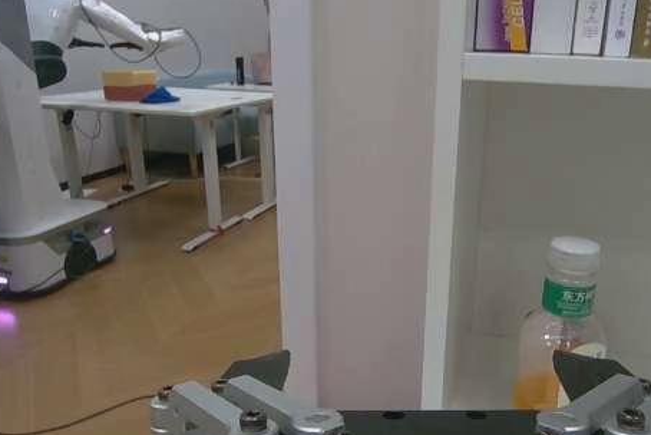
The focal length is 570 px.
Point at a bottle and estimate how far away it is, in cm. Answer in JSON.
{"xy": [561, 323], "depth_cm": 45.1}
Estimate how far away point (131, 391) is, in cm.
179.9
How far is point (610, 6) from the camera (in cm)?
40.5
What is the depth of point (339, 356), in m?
0.80
